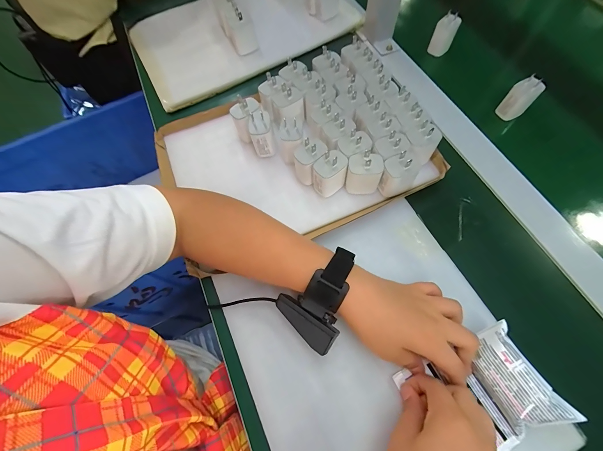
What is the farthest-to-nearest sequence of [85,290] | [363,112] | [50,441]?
[363,112], [85,290], [50,441]

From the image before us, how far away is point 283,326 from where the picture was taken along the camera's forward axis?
0.970 ft

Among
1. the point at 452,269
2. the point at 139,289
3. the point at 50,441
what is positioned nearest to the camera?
the point at 50,441

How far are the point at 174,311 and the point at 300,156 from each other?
0.644 metres

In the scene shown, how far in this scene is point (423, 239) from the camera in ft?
1.112

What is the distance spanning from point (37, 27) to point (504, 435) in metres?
1.001

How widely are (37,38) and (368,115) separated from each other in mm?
754

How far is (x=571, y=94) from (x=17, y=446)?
85.1 centimetres

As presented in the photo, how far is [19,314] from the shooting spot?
0.588ft

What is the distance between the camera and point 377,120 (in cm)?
34.0

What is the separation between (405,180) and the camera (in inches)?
12.91

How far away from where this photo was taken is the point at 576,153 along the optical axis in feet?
1.827

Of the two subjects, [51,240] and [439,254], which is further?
[439,254]

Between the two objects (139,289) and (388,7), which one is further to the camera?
(139,289)

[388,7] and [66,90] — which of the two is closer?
[388,7]

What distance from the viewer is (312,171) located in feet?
1.076

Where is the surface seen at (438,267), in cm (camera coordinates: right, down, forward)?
(16.7, 5.1, 32.6)

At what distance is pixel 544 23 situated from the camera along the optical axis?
0.624 metres

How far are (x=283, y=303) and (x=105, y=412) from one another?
16.0 cm

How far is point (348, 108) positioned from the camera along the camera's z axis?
0.359 m

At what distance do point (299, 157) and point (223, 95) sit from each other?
244 millimetres

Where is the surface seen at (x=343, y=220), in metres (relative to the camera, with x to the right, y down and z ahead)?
(0.054, -0.007, 0.347)

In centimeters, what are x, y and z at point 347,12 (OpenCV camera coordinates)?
(9.1, -42.4, 53.2)
